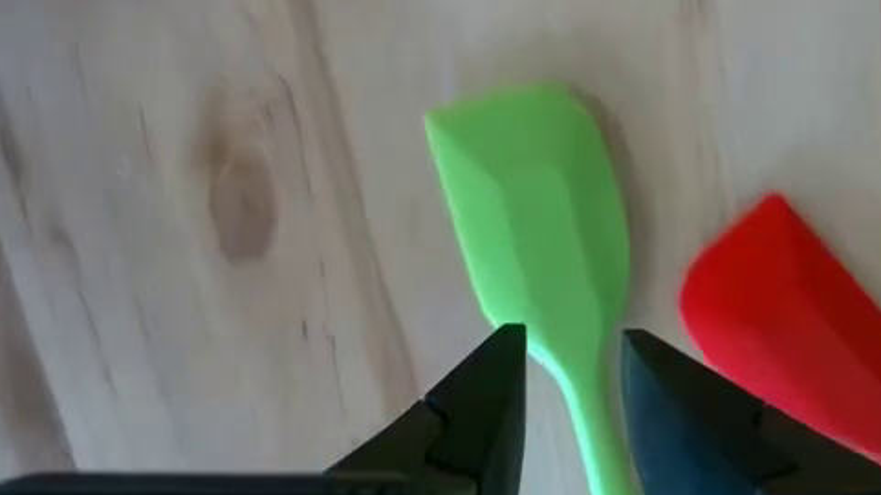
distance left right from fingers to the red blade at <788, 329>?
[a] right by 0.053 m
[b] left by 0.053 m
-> a
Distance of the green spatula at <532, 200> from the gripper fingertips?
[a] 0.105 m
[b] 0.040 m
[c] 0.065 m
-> b
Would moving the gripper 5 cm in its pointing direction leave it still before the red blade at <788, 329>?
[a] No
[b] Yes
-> a
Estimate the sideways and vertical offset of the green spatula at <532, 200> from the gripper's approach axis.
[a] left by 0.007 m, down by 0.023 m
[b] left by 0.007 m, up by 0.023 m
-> b
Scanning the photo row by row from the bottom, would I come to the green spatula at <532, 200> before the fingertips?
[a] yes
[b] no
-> b
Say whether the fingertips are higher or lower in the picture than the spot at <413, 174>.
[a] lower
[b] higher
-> a
